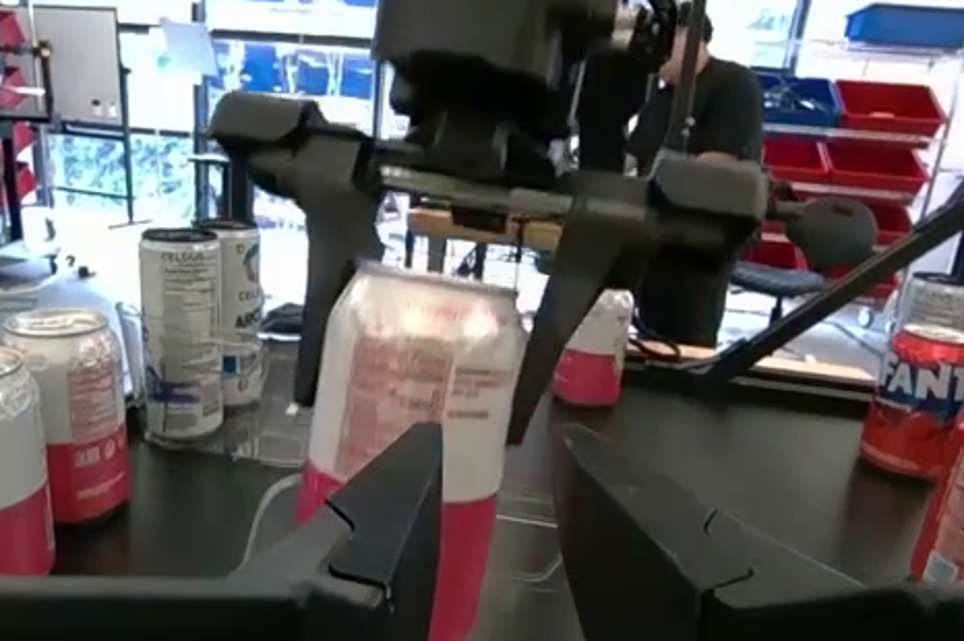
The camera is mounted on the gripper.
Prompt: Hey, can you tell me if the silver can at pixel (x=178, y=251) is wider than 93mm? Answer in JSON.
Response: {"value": false}

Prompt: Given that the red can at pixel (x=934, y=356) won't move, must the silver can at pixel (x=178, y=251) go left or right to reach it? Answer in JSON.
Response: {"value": "right"}

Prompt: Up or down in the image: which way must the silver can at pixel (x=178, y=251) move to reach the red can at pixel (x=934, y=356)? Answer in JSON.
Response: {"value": "down"}

